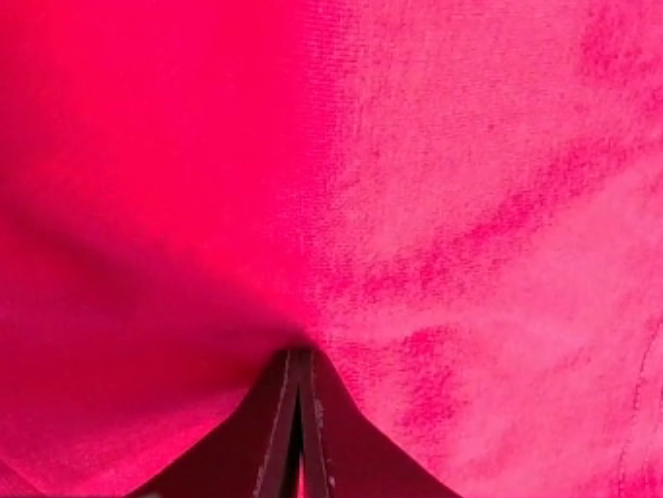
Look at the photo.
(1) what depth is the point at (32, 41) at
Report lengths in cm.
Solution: 11.2 cm
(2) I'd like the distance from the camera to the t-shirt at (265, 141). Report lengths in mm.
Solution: 120 mm
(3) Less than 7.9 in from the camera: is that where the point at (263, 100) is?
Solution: yes
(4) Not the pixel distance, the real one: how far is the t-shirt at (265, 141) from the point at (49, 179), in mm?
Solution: 34 mm
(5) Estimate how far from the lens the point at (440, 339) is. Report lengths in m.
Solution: 0.147 m
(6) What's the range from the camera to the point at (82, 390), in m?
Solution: 0.135 m
